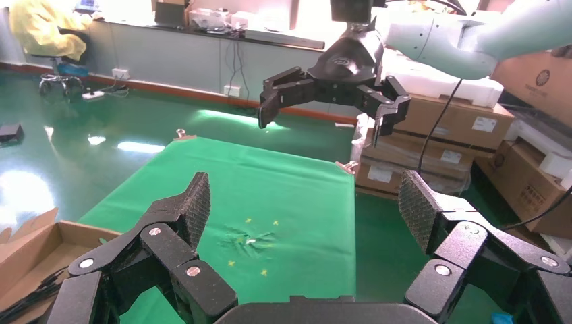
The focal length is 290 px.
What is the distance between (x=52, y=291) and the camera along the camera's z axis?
1.546 feet

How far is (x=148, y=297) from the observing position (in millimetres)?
456

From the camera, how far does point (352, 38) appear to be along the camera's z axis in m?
0.35

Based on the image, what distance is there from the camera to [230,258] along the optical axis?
561 mm
